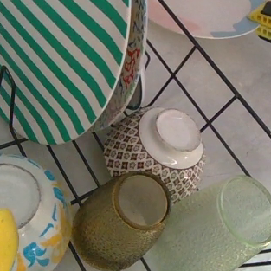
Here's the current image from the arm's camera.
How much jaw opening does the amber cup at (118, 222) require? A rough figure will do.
Around 0.06 metres, I'd say.
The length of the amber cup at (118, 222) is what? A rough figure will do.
Roughly 0.10 metres.
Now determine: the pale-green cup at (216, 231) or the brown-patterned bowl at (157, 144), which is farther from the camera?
It's the brown-patterned bowl.
